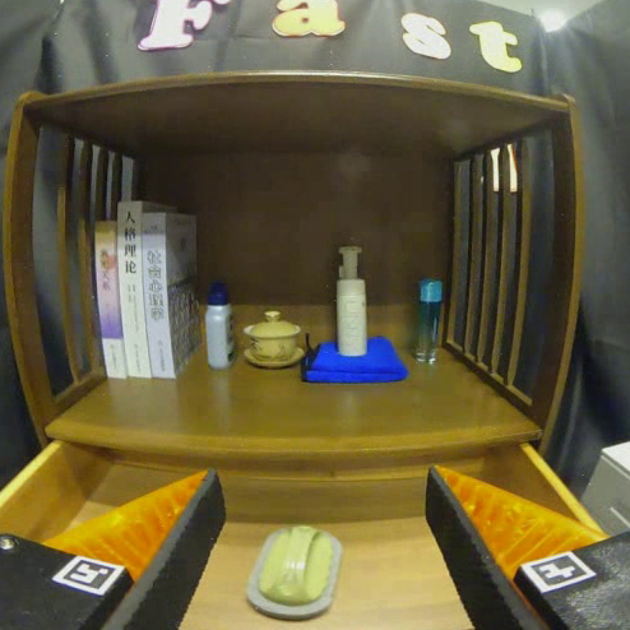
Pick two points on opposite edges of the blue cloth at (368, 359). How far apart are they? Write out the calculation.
Real size ≈ 12.7 cm
Opposite edges: (311, 359), (401, 359)
Apparent size = 401 − 311 = 90 px
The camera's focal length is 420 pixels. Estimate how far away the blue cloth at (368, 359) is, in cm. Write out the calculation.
Distance = focal length × real size ÷ apparent size = 420 × 12.7 ÷ 90 = 59.3 cm
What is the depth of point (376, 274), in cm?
69.5
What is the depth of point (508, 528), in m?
0.092
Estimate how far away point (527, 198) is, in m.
0.429
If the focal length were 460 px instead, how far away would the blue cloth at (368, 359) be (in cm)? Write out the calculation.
Distance = focal length × real size ÷ apparent size = 460 × 12.7 ÷ 90 = 64.9 cm
